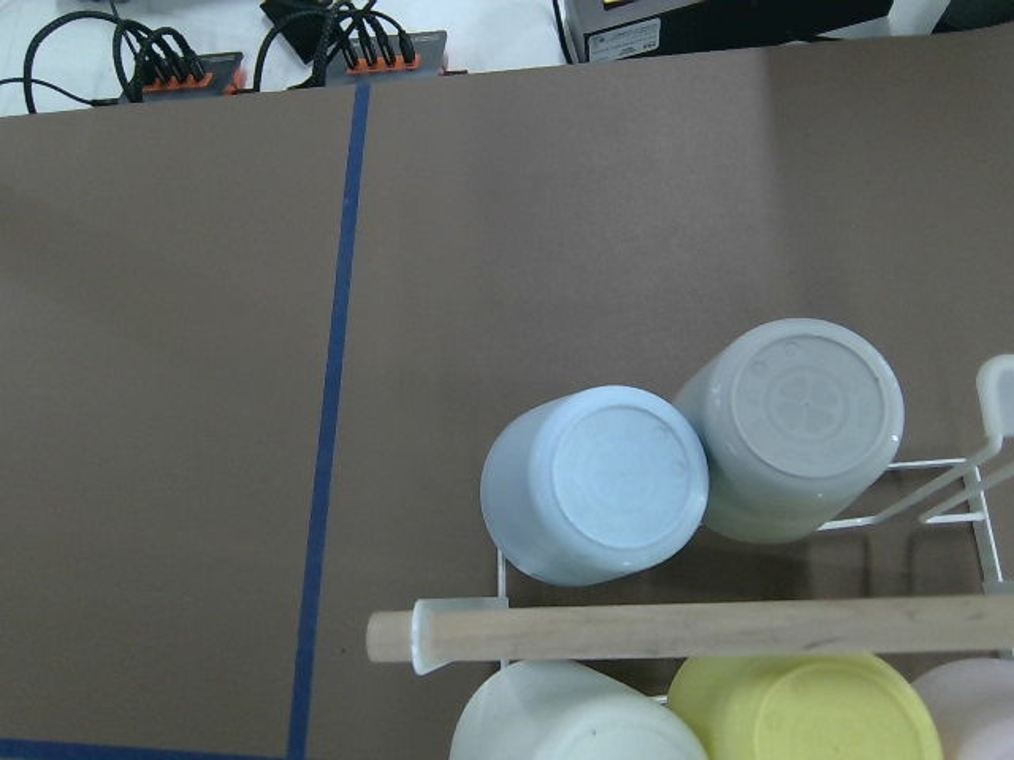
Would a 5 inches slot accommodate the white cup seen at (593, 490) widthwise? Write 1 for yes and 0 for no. 1
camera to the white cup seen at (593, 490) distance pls roughly 8.7 inches
